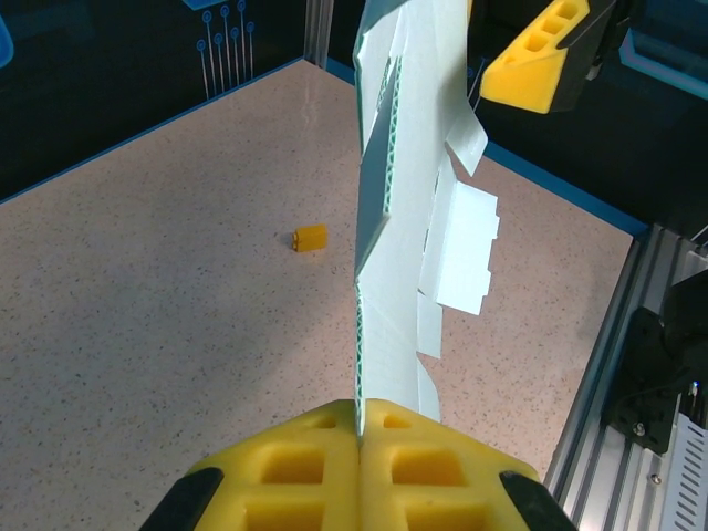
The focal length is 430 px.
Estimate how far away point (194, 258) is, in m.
0.537
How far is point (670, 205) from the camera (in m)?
0.692
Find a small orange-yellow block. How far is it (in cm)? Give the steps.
Pixel: (310, 238)
Opposite edges: (292, 241), (327, 235)
Apparent span = sqrt((327 - 292)^2 + (241 - 235)^2) = 36 px
Real span: about 4.5 cm
Depth = focal length * real span / apparent span = 430 * 4.5 / 36 = 53.8 cm
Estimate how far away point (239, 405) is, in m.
0.434
